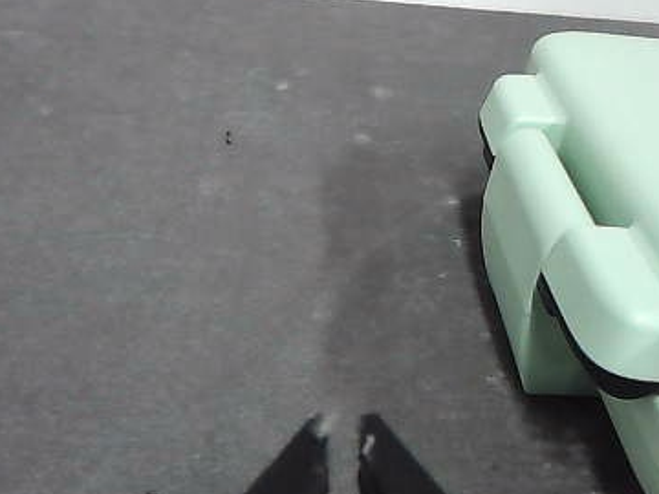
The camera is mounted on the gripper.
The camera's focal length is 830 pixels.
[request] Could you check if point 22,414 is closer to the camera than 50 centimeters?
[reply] Yes
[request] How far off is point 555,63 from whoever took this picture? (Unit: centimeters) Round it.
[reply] 35 centimeters
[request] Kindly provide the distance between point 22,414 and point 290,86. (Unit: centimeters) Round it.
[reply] 31 centimeters
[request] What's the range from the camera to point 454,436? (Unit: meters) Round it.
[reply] 0.29 meters
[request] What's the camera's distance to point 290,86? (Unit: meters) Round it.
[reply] 0.53 meters
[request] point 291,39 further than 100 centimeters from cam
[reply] No
